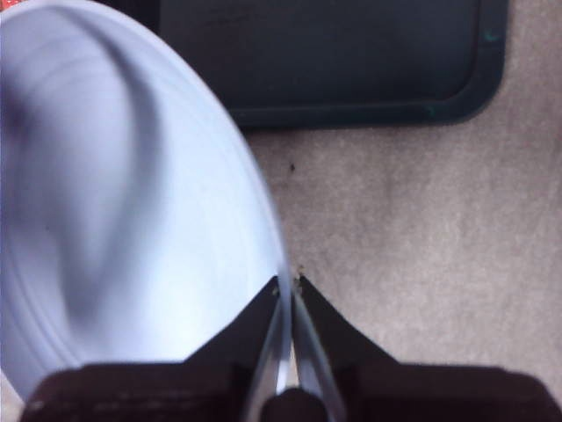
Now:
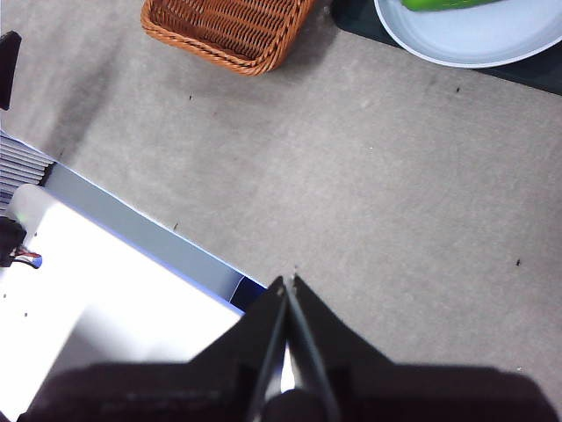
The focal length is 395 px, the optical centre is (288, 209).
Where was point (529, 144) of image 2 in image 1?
[424, 221]
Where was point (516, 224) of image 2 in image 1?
[457, 359]
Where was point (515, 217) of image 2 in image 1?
[449, 348]
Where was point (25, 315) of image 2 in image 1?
out of view
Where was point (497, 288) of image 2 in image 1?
out of view
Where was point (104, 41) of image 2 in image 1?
out of view
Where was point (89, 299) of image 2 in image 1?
out of view
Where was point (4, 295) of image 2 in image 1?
out of view
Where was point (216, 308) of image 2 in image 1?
out of view
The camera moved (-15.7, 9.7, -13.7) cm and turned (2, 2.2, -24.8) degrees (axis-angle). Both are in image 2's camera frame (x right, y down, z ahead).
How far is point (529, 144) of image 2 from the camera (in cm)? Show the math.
Same point in image 1: (424, 221)
Lens distortion: small
Corrected for the turn = (424, 221) rotated by (-2, -2.2, 24.8) degrees = (388, 287)
Disparity in y = 287 − 144 = 143 px
Pixels from centre = 287 − 209 = 78 px
Depth = (focal length × move down − pixels from centre × move ahead) ÷ disparity = (395 × 9.7 − 78 × (-13.7)) ÷ 143 = (3831.5 − (-1068.6)) ÷ 143 = 4900.1 ÷ 143 = 34.3 cm
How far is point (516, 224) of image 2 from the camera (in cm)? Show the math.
Same point in image 1: (457, 359)
Lens distortion: small
Corrected for the turn = (457, 359) rotated by (-2, -2.2, 24.8) degrees = (361, 427)
Disparity in y = 427 − 224 = 203 px
Pixels from centre = 427 − 209 = 218 px
Depth = (focal length × move down − pixels from centre × move ahead) ÷ disparity = (395 × 9.7 − 218 × (-13.7)) ÷ 203 = (3831.5 − (-2986.6)) ÷ 203 = 6818.1 ÷ 203 = 33.6 cm
